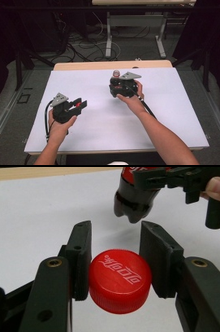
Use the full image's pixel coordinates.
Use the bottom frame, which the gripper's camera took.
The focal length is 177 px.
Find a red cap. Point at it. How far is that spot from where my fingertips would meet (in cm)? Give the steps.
Where the fingertips would meet: at (119, 237), depth: about 11.2 cm
Red cap: at (120, 281), depth: about 8.0 cm
Forward = object depth - fingertip depth = 8.0 - 11.2 = -3.2 cm
Right of the fingertips: about -0.2 cm
Down from the fingertips: about 1.9 cm
Total distance = sqrt(forward^2 + right^2 + down^2) = sqrt((-3.2)^2 + (-0.2)^2 + 1.9^2) = 3.7 cm
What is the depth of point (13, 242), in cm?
27.0
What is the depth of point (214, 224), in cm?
25.0
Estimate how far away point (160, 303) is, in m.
0.251
